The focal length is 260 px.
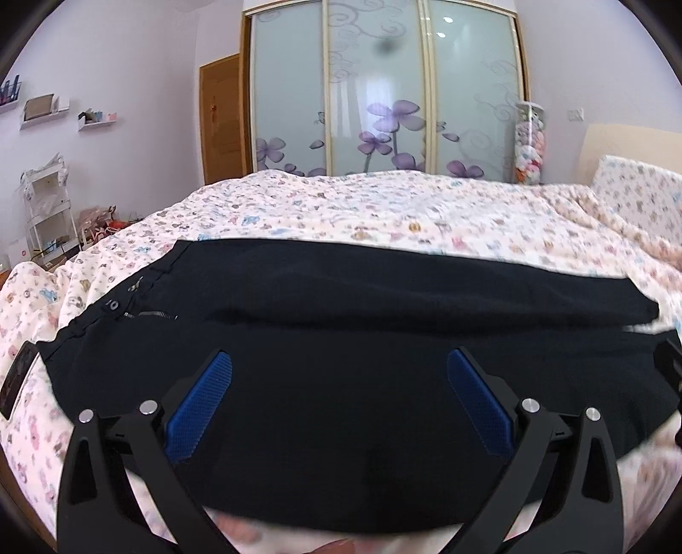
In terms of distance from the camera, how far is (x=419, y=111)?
5.645 ft

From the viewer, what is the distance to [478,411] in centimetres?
7.7

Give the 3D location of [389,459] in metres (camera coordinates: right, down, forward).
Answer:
(0.031, 0.113, 0.133)

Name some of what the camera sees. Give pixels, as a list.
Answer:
- dark label (17,375)
- white rack (47,205)

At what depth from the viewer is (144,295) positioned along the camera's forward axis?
0.311 meters

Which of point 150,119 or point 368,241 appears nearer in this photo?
point 368,241

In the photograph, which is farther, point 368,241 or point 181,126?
point 181,126

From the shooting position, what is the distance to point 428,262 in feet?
1.162

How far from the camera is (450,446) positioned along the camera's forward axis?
137 mm

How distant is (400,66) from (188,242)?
211.7cm

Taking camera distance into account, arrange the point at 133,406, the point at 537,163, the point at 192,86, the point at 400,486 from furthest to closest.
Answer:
the point at 192,86
the point at 537,163
the point at 133,406
the point at 400,486

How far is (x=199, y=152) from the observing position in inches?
107.74

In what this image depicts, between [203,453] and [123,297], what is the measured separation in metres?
0.311

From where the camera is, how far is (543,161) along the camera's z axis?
141.3 centimetres

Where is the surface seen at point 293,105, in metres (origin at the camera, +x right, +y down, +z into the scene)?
(-0.405, -1.491, 1.874)

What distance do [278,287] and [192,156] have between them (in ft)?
10.917

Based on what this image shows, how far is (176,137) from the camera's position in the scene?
7.420 ft

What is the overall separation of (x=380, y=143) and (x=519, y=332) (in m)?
2.054
